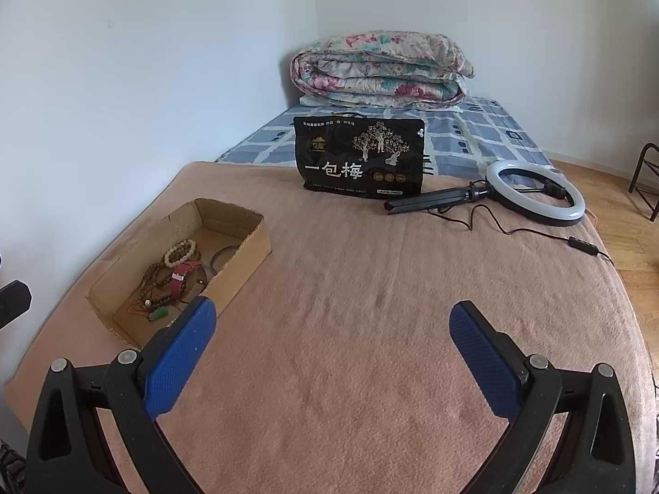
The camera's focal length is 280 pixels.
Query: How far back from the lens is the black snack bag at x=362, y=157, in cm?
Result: Close to 49.1 centimeters.
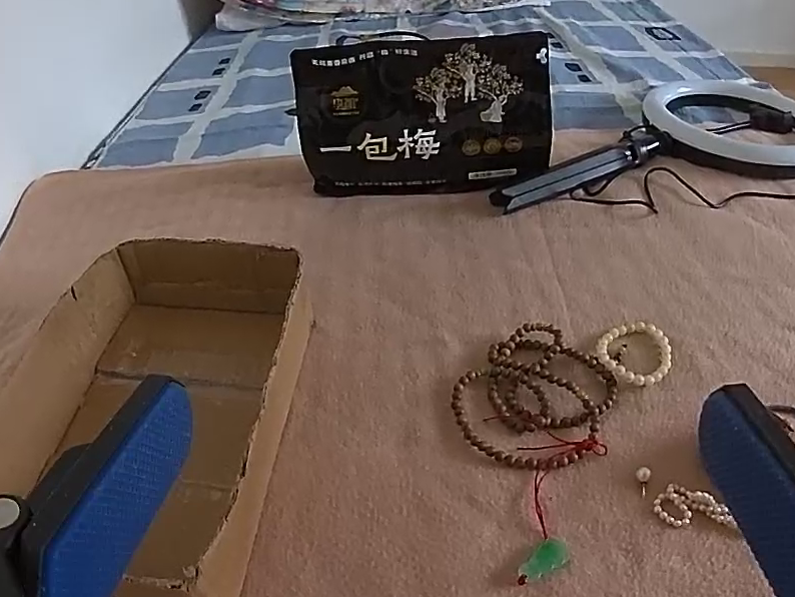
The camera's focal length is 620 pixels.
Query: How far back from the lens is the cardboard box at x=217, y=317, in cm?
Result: Close to 45.1 centimeters.
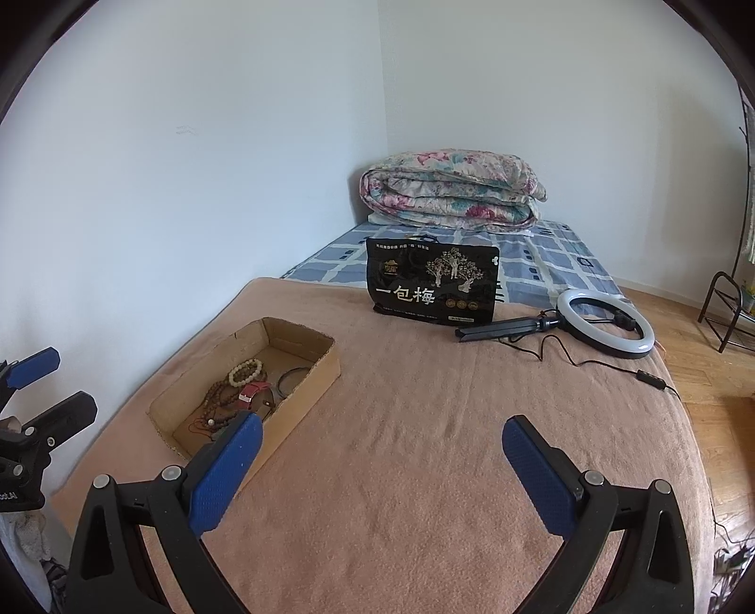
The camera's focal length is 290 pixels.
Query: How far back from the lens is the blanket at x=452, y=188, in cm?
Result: Close to 101.5 centimeters.
